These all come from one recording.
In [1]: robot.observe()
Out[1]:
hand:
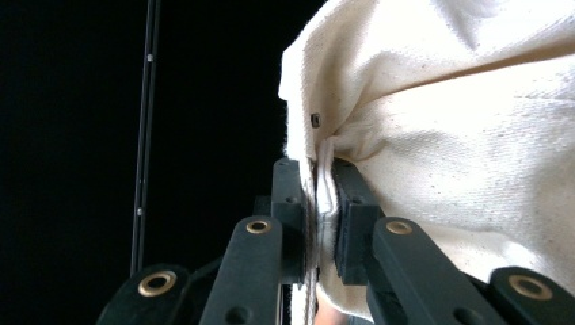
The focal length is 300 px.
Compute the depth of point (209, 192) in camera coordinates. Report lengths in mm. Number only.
1158
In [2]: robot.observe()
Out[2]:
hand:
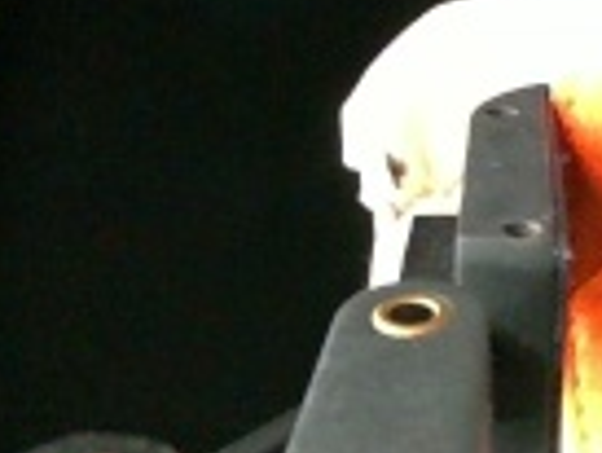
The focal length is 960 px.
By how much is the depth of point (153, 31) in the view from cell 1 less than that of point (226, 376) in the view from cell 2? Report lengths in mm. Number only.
328
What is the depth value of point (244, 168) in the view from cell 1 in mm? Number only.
1210
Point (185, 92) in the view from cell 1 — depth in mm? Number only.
1076
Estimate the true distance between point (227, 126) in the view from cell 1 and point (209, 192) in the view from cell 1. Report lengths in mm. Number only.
270
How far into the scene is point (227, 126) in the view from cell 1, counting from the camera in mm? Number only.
1159
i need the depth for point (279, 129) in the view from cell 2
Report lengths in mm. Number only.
1354
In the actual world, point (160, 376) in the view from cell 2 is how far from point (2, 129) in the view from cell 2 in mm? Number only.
356
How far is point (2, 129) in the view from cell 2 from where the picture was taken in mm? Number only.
1243
